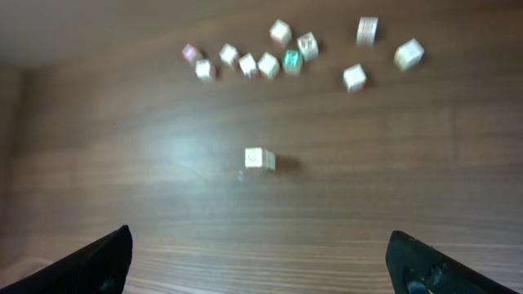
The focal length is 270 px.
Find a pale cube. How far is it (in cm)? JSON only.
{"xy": [307, 44], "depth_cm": 51.6}
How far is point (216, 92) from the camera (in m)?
0.59
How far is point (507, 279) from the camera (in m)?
0.38
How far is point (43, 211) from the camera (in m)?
0.69
